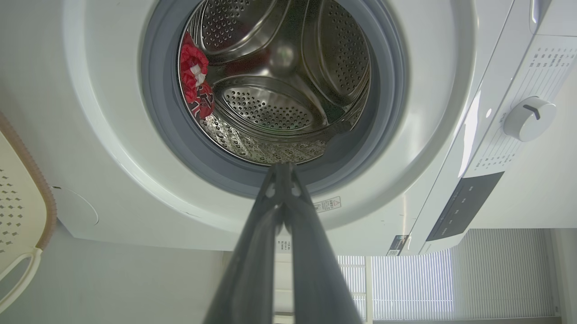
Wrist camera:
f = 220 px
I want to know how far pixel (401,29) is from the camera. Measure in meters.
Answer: Roughly 0.245 meters
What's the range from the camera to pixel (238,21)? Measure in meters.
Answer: Roughly 0.586 meters
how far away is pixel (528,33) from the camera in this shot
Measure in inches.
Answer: Roughly 9.1 inches
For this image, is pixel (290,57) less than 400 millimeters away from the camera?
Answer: Nope
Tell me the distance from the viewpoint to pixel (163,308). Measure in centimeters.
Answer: Roughly 84.3 centimeters
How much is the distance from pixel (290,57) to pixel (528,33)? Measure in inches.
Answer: Roughly 19.0 inches
